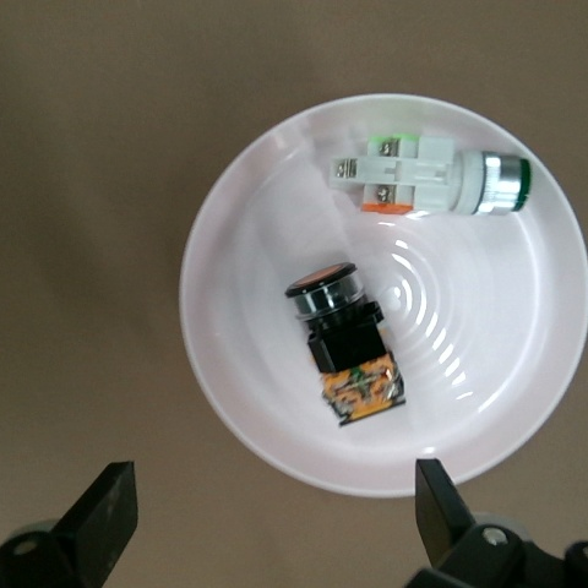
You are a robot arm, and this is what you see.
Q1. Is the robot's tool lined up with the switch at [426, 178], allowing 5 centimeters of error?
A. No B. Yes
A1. A

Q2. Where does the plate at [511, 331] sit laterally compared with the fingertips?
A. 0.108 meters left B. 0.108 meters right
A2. B

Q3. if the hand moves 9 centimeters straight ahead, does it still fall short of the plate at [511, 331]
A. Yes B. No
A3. B

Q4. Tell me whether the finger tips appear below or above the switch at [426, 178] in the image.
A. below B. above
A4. A

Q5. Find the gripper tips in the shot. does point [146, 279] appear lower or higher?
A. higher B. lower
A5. A

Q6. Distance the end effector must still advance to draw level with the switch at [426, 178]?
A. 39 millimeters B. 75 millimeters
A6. A

